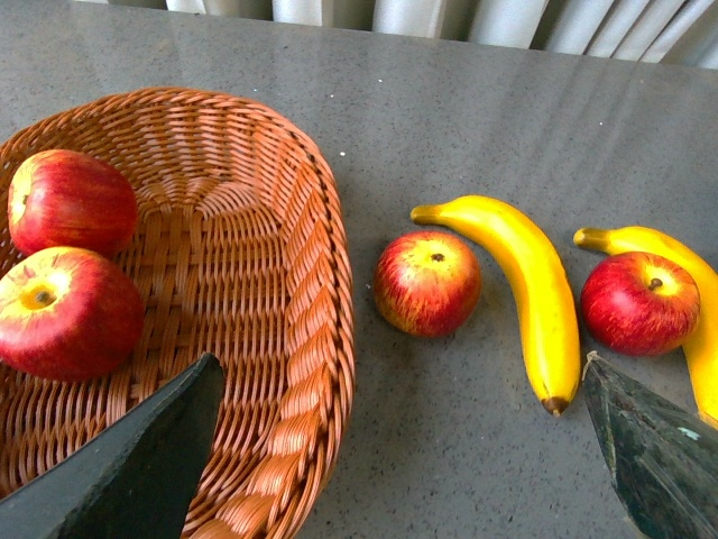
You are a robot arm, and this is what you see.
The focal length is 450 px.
Prompt: How far ahead of your fingertips is the apple located at x=71, y=308, counting only the way the gripper faces (cm)? Roughly is fine. Tell me briefly.
Response: Something like 10 cm.

Prompt: By how much, and which way, is the wicker basket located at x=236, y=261 off to the side of the gripper (cm)? Roughly is fine. Tell me briefly.
Response: Roughly 9 cm left for the wicker basket.

Prompt: The wicker basket: how far in front of the fingers, along the direction the hand points (cm)? Roughly is fine. Tell me briefly.
Response: Close to 20 cm.

Prompt: Is the apple located at x=71, y=308 leftward or rightward of the gripper? Tell me briefly.
Response: Left, no doubt.

